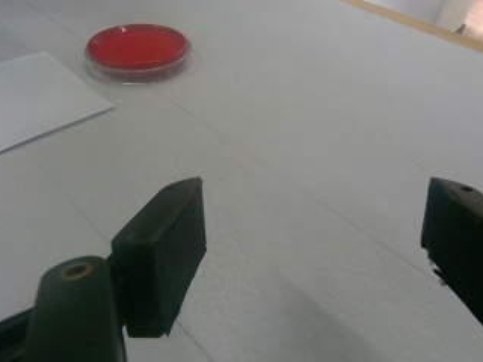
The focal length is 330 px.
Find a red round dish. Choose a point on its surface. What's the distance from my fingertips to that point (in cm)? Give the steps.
Where the fingertips would meet: at (310, 205), depth ≈ 11.2 cm
Red round dish: at (138, 52), depth ≈ 25.4 cm
Forward = object depth − fingertip depth = 25.4 − 11.2 = 14.2 cm
Right of the fingertips ≈ -12.3 cm
Down from the fingertips ≈ -10.9 cm
Distance = √(forward² + right² + down²) = √(14.2² + (-12.3)² + (-10.9)²) = 21.7 cm
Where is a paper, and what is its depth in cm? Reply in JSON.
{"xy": [27, 97], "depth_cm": 22.0}
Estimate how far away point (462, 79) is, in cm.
30.5
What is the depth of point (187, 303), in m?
0.135
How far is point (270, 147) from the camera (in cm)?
20.9
